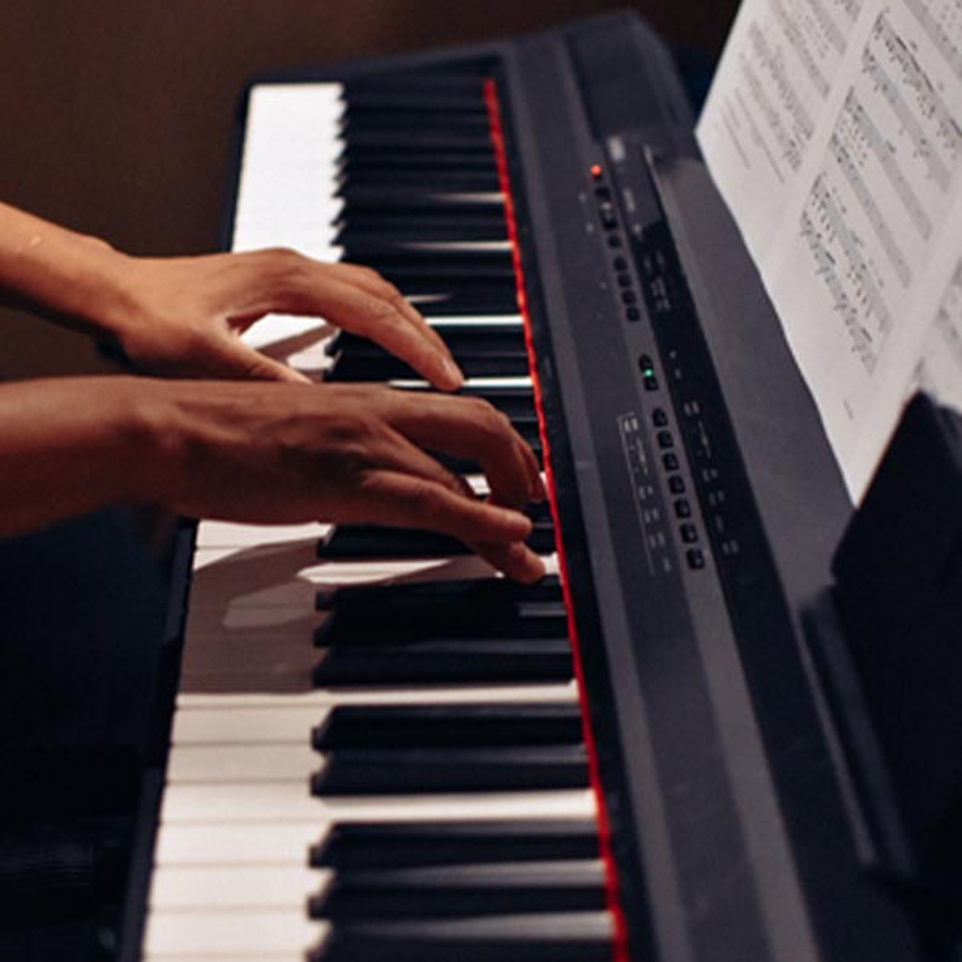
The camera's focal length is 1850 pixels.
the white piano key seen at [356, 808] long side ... 6 in
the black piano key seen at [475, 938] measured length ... 4 in
